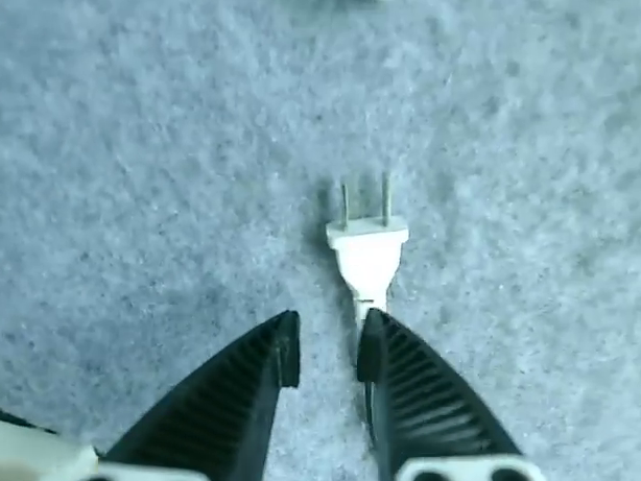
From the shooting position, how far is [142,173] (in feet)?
0.440

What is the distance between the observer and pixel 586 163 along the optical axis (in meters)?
0.146

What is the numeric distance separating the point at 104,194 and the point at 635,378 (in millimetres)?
201

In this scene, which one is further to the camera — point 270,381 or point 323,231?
point 323,231

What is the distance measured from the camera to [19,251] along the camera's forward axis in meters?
0.138

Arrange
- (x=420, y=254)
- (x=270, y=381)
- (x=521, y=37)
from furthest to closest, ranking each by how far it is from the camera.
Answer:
(x=420, y=254) → (x=521, y=37) → (x=270, y=381)

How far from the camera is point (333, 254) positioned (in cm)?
14.9

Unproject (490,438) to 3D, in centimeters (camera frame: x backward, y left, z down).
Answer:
(-8.5, -3.1, 3.6)

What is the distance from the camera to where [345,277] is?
0.462 feet

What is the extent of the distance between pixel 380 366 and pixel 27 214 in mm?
106

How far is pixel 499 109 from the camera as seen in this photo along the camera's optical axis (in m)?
0.137

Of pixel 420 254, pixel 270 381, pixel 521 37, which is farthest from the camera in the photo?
pixel 420 254

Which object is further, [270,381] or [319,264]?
[319,264]

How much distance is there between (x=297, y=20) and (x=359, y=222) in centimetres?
5.8

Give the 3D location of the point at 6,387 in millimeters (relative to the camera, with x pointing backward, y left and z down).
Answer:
(-153, 100, 47)

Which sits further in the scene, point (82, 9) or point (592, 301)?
point (592, 301)

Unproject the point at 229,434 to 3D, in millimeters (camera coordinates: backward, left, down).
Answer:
(-87, 17, 35)

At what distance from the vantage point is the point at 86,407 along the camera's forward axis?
15.9 centimetres

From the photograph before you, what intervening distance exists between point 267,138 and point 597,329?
13.7cm

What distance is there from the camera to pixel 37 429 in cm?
15.8

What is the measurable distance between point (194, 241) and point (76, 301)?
0.040m

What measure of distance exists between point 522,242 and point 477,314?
0.029 meters

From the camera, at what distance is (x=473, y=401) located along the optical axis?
0.094m
